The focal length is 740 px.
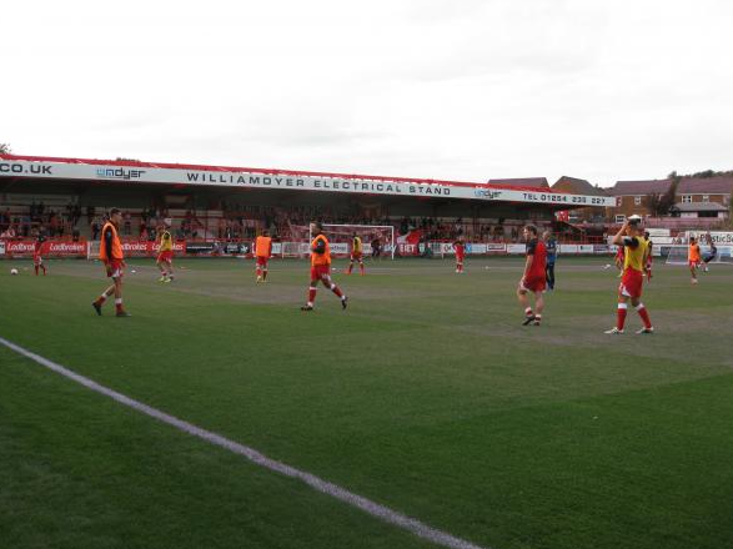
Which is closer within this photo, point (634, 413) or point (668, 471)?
point (668, 471)

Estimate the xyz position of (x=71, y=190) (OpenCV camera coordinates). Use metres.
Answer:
(-19.72, -5.64, 49.22)

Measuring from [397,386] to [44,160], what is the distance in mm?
42379

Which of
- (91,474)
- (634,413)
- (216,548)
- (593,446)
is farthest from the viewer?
(634,413)

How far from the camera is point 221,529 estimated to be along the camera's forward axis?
402 cm

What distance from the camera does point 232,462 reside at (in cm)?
512

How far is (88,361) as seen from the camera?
8791 mm

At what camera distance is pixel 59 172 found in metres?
44.1

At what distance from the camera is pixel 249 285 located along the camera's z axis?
22965 millimetres

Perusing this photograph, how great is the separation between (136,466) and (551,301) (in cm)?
1509

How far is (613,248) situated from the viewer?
6621 centimetres

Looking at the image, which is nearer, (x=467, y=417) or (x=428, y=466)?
(x=428, y=466)

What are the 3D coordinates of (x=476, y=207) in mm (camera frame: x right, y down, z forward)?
(9853, -5989, 65967)

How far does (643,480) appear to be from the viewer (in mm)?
4860

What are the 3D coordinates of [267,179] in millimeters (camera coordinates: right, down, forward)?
(-6786, -6571, 50611)

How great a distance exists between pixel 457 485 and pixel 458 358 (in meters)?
4.85

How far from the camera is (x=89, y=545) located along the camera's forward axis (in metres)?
3.78

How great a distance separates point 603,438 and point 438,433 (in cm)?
131

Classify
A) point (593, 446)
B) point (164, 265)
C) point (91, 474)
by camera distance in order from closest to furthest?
point (91, 474) → point (593, 446) → point (164, 265)

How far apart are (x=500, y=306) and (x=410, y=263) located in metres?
26.1

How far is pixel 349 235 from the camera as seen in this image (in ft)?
177

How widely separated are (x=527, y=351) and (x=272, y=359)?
355 cm
